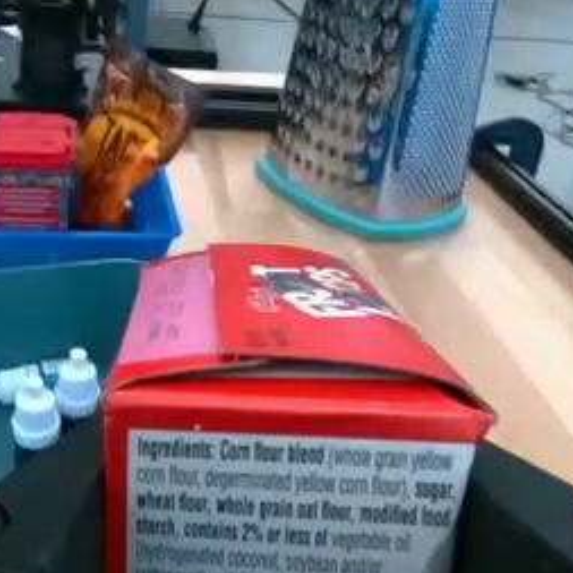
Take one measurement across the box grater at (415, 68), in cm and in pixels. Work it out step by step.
Real size ≈ 12.9 cm
Edges: (296, 47), (481, 81)
Apparent size = √((481 − 296)² + (81 − 47)²) = 188 px
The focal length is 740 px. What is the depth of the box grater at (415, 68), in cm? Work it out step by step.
Distance = focal length × real size / apparent size = 740 × 12.9 / 188 = 50.8 cm
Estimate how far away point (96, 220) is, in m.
0.399
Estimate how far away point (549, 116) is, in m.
3.651
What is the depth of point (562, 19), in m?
5.013
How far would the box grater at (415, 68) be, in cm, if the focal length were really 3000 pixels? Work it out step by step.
Distance = focal length × real size / apparent size = 3000 × 12.9 / 188 = 205.9 cm
